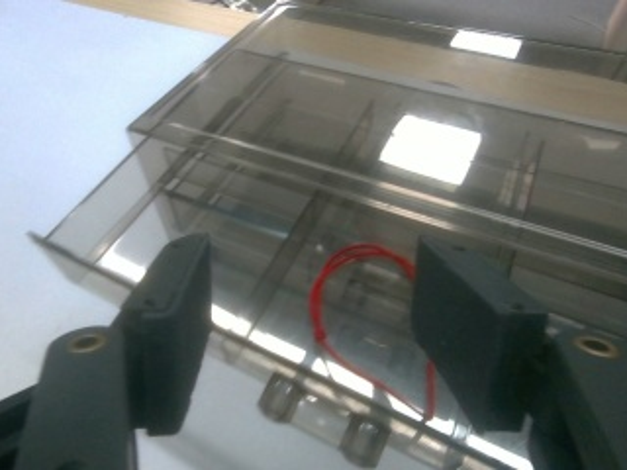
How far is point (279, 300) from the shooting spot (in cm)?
24.0

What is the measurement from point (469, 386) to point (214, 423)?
0.15m

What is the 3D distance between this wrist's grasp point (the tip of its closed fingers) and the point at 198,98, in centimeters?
11.7

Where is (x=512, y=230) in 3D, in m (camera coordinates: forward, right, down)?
(0.144, 0.064, -0.002)

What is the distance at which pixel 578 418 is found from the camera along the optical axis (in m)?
0.06

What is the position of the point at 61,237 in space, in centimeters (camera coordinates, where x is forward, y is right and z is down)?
(14.4, -9.0, 0.1)

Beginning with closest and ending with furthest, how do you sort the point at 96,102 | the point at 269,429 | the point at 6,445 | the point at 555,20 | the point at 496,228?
1. the point at 6,445
2. the point at 496,228
3. the point at 269,429
4. the point at 96,102
5. the point at 555,20

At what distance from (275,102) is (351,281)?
116mm

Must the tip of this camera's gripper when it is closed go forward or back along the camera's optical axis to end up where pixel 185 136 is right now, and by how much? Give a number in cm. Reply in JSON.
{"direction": "forward", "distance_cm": 6.0}

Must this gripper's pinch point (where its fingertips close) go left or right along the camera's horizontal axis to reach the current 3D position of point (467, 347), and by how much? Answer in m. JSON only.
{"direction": "right", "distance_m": 0.030}

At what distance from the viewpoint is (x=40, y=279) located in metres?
0.25

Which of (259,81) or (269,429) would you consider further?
(259,81)

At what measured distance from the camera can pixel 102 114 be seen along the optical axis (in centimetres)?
34.7

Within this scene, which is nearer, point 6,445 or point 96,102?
point 6,445

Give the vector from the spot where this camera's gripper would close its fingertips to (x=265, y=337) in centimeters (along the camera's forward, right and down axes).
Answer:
(11.4, -2.4, 4.9)

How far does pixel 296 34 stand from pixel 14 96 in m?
0.28

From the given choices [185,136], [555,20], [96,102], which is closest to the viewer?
[185,136]

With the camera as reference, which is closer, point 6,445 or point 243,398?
point 6,445

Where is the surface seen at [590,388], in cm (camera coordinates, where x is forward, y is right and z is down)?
(6.1, 3.8, 2.1)

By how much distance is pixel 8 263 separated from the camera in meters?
0.25

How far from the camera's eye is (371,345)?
0.23 m

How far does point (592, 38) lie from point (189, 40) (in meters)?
1.80

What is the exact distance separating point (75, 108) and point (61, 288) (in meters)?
0.19

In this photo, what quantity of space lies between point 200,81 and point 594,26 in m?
2.05

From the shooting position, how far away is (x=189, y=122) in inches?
7.47

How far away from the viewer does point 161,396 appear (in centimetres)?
7.0

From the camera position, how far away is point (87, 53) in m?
0.41
